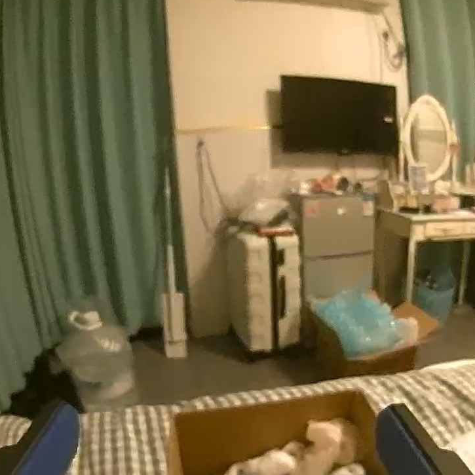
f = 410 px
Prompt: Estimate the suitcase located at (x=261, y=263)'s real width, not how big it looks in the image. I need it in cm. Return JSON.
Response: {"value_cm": 36.4}

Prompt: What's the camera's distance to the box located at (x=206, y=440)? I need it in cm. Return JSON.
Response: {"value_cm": 43.1}

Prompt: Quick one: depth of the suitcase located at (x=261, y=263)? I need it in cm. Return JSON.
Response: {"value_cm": 179.2}

